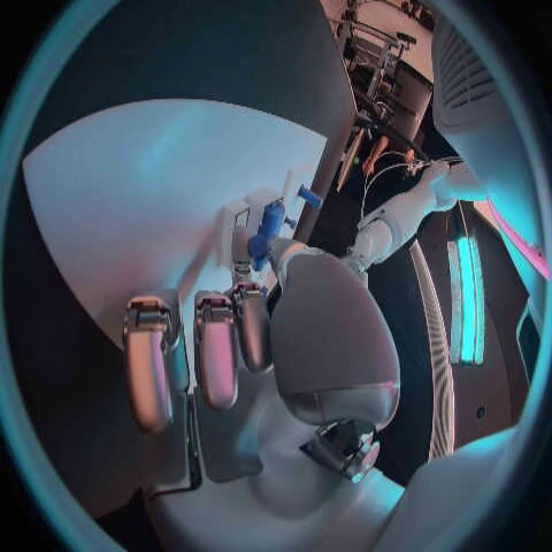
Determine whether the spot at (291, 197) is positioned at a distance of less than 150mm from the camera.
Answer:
No.
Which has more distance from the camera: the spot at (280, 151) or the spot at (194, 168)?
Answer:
spot at (280, 151)
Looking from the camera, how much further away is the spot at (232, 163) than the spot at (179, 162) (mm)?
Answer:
35
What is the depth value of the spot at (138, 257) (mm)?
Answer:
68
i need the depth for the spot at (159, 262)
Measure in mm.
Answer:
84
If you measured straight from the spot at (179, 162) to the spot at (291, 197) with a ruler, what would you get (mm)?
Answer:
192
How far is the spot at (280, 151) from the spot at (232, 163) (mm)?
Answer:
71
